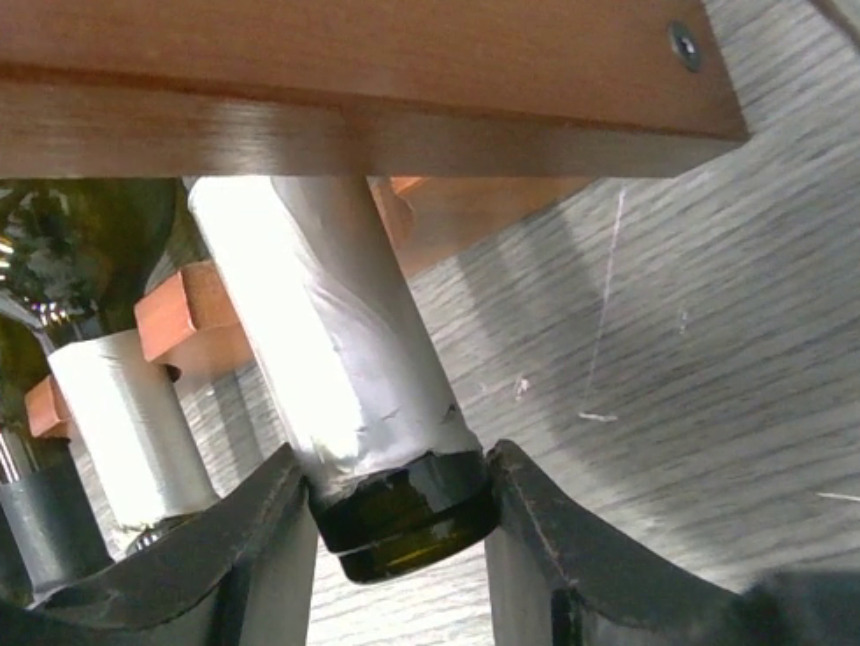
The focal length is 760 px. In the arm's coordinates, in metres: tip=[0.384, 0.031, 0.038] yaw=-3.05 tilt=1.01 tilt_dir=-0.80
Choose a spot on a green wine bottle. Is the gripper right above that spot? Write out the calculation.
Green wine bottle: at (43, 248)
Going straight down, the gripper lands at: (486, 431)
Gap right in the image ≈ -0.104 m
Gap up in the image ≈ 0.041 m
Image right, in the arm's axes = (cos(yaw), sin(yaw)) = (cos(-3.05), sin(-3.05)) = (-0.996, -0.091)
Image up, in the arm's axes = (-sin(yaw), cos(yaw)) = (0.091, -0.996)
Move = gap right · image right + gap up · image up = -0.104 · (-0.996, -0.091) + 0.041 · (0.091, -0.996) = (0.107, -0.031) m
Goal = tip + move = (0.384, 0.031) + (0.107, -0.031) = (0.491, 0.000) m
Length of the move = √(0.107² + (-0.031)²) = 0.111 m
Lined up (within 0.02 m)? 0.111 ≥ 0.02, so no
